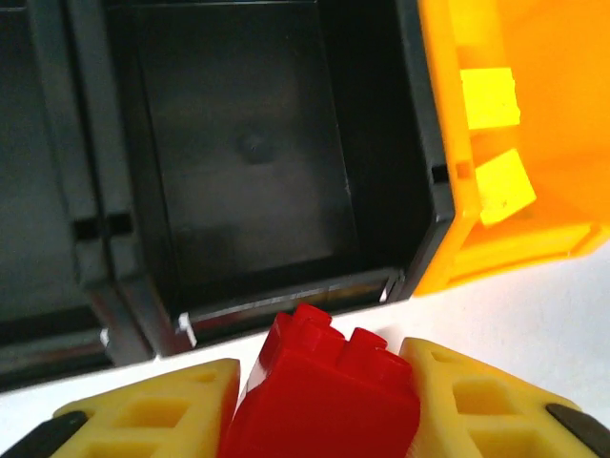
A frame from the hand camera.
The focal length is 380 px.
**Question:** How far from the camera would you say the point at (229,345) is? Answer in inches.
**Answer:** around 7.7 in

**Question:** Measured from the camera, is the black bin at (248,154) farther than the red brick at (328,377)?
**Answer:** yes

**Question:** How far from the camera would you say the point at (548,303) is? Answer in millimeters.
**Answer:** around 245 mm

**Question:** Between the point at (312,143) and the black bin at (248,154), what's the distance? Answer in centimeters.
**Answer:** around 3.6 cm

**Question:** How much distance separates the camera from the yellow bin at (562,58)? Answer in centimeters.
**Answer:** around 20.5 cm

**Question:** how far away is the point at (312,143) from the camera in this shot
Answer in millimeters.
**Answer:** around 206 mm

